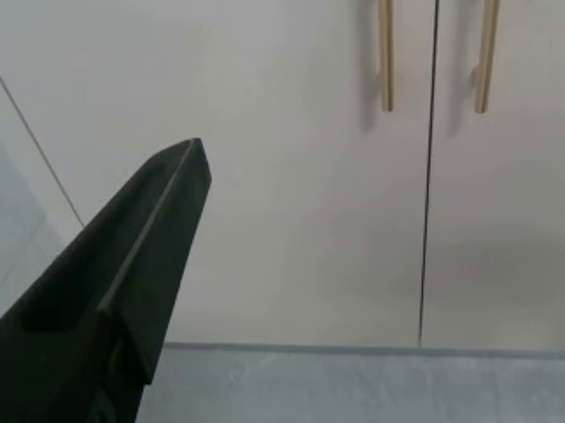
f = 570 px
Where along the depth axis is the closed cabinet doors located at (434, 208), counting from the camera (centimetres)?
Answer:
About 58.4 centimetres.
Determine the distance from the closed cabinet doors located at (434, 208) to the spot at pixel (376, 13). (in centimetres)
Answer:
About 23.0 centimetres.
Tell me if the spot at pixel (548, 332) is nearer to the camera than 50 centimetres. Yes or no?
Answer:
No.
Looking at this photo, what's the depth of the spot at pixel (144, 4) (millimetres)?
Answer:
About 458 millimetres.
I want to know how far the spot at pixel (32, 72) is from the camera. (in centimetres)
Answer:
About 52.6 centimetres.
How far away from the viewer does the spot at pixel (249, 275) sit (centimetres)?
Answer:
About 70.9 centimetres.
